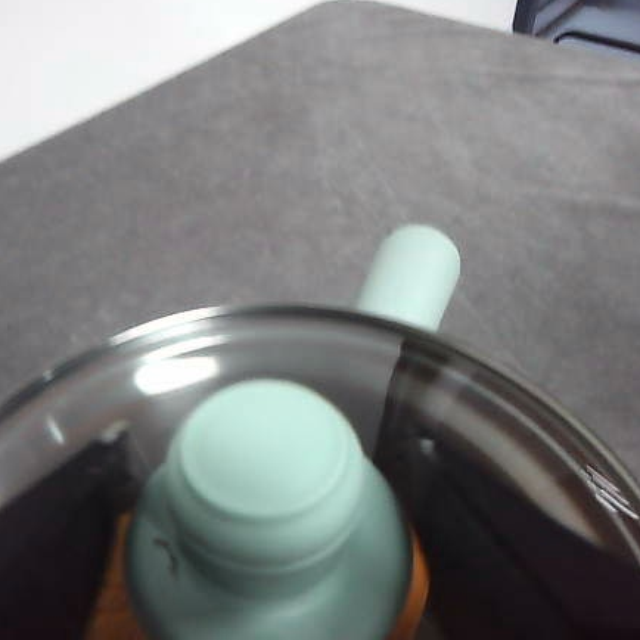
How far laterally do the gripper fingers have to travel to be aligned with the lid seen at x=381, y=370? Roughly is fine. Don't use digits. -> Right: one inch
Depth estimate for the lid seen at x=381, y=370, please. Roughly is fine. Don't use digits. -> Six inches
